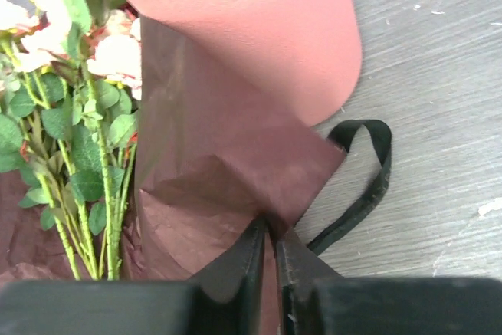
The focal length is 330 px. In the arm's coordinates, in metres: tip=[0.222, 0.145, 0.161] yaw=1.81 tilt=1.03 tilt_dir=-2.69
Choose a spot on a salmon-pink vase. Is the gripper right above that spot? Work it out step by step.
Salmon-pink vase: at (287, 41)
Spot straight below the gripper: (329, 228)
Gap right in the picture ≈ 0.002 m
Gap up in the picture ≈ 0.102 m
Picture right, in the arm's axes = (cos(yaw), sin(yaw)) = (cos(1.81), sin(1.81)) = (-0.237, 0.972)
Picture up, in the arm's axes = (-sin(yaw), cos(yaw)) = (-0.972, -0.237)
Move = gap right × picture right + gap up × picture up = 0.002 × (-0.237, 0.972) + 0.102 × (-0.972, -0.237) = (-0.100, -0.022) m
Target = tip + move = (0.222, 0.145) + (-0.100, -0.022) = (0.122, 0.123) m
Distance to move = √((-0.100)² + (-0.022)²) = 0.102 m
Lined up (within 0.02 m)? 0.102 ≥ 0.02, so no
